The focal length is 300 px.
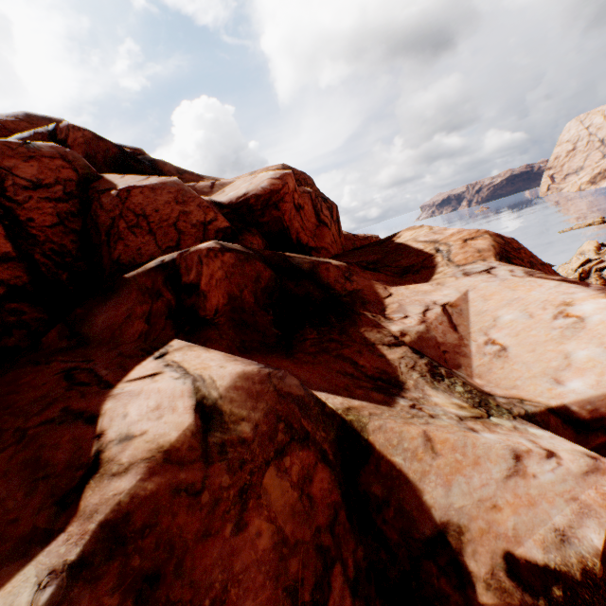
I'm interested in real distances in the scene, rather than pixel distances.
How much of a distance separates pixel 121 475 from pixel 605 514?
649 centimetres

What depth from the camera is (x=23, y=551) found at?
3020 mm

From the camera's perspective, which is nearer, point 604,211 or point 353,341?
point 353,341

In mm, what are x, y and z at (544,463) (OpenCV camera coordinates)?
(3864, 2564, 4840)

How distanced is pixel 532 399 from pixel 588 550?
400 centimetres

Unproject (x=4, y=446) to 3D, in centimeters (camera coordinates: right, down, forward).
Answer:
(-409, 196, 414)

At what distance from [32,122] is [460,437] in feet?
99.6

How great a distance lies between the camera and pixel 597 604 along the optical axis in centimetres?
358

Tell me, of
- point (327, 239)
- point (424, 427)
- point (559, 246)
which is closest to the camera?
point (424, 427)

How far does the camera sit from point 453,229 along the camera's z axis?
16.0 metres

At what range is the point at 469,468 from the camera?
16.3 ft

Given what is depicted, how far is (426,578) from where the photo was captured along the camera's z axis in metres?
4.20

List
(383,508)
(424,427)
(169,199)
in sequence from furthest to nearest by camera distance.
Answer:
1. (169,199)
2. (424,427)
3. (383,508)

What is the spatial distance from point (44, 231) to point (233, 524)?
42.5 feet

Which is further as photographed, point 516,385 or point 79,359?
point 516,385

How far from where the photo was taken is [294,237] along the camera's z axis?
55.7ft

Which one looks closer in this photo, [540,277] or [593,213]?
[540,277]

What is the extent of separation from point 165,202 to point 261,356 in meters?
8.39

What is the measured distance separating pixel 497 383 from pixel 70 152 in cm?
1922

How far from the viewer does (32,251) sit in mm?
11070

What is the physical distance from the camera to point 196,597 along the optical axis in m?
3.28

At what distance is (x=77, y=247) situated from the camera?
12.2 meters

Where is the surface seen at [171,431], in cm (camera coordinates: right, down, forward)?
(-186, 182, 429)
